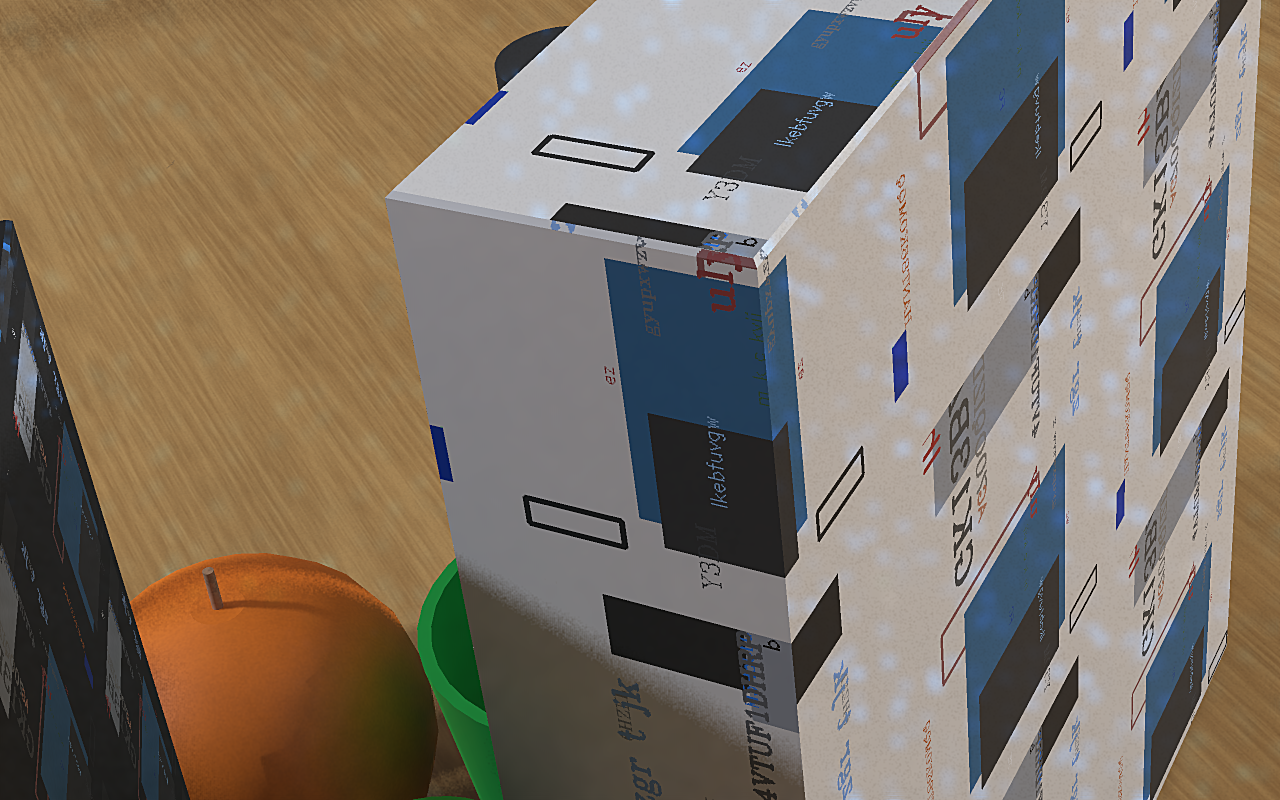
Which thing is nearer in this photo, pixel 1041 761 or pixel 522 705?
pixel 522 705

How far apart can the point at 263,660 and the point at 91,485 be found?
114mm

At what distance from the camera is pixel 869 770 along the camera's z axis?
1.154 feet

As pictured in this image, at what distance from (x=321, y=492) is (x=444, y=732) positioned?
0.366 feet

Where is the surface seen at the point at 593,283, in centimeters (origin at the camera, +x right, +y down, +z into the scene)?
(-0.6, -1.4, 29.1)

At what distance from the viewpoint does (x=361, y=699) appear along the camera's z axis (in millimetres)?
508

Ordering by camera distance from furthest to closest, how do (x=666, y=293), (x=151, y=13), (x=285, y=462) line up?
1. (x=151, y=13)
2. (x=285, y=462)
3. (x=666, y=293)

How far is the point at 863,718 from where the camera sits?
34.4 centimetres

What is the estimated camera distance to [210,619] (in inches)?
20.11

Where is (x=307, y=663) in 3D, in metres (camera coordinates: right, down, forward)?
(-0.072, 0.057, 0.505)

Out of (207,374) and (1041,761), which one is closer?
(1041,761)

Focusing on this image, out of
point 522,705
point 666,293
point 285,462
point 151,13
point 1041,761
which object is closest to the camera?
point 666,293

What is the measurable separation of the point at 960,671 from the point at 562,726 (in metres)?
0.07

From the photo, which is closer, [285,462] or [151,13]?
[285,462]

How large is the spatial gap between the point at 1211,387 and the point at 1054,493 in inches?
4.32

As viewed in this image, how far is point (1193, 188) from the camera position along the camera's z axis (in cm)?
45.9

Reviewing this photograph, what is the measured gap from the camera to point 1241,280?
51.4 centimetres

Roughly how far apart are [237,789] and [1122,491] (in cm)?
19.4

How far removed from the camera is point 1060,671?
44.1 centimetres

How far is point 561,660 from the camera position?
13.26 inches

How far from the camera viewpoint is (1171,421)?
0.48 meters

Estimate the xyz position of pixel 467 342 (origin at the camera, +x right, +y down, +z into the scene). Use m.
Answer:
(-0.023, -0.008, 0.308)

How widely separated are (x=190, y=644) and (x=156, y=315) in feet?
0.89
